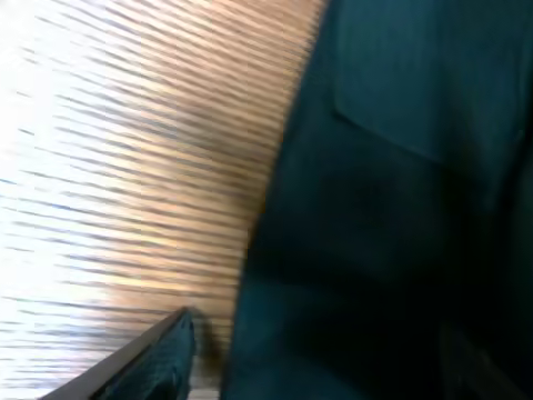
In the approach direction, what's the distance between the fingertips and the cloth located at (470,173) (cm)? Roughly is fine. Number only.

4

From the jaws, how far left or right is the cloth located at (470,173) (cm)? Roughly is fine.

5 to the right

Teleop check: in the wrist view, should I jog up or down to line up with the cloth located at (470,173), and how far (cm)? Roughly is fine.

3 up

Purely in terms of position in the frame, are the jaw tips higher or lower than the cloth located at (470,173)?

lower

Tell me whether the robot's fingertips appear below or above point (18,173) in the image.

below

